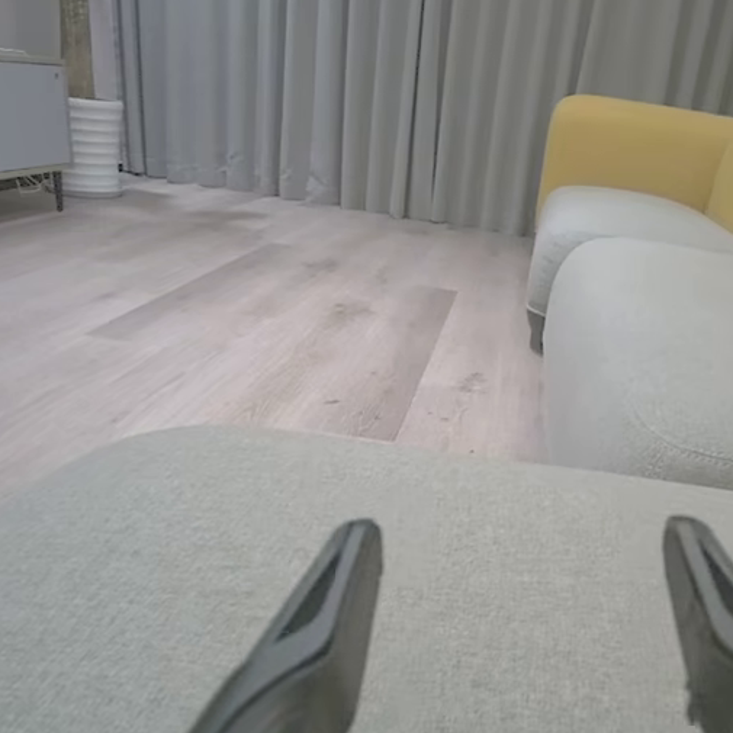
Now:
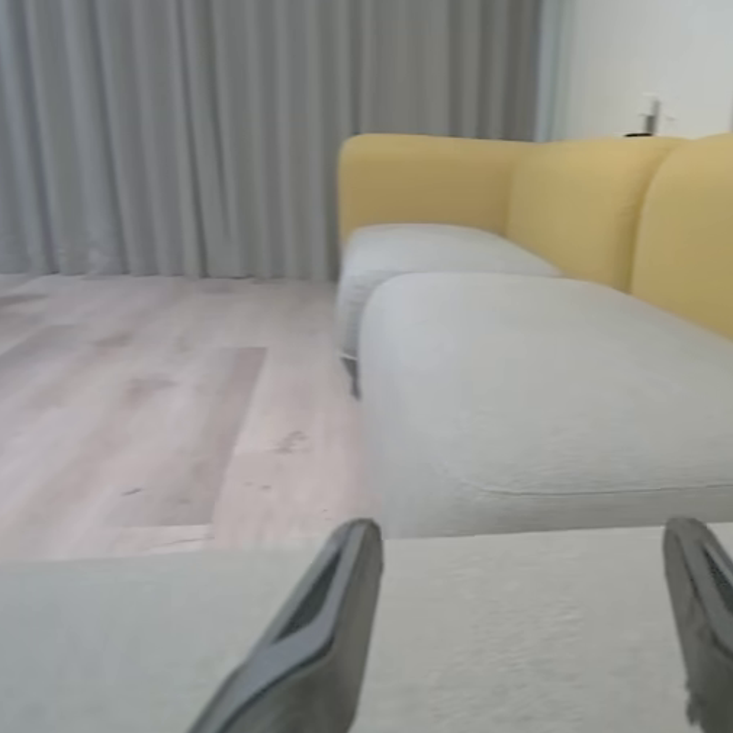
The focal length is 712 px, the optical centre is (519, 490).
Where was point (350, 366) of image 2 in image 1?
[535, 320]
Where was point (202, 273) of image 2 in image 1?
[404, 214]
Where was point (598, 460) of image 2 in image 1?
out of view
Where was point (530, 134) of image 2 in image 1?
out of view
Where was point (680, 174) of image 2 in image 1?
out of view
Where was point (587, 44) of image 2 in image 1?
out of view
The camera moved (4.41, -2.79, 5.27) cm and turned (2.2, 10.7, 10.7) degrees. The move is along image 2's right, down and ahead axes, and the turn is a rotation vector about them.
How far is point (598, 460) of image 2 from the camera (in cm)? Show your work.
In image 1: out of view, so can't triangulate
Depth ≈ 61.3 cm
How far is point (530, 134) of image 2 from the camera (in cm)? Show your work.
In image 1: out of view, so can't triangulate
Depth ≈ 349.4 cm
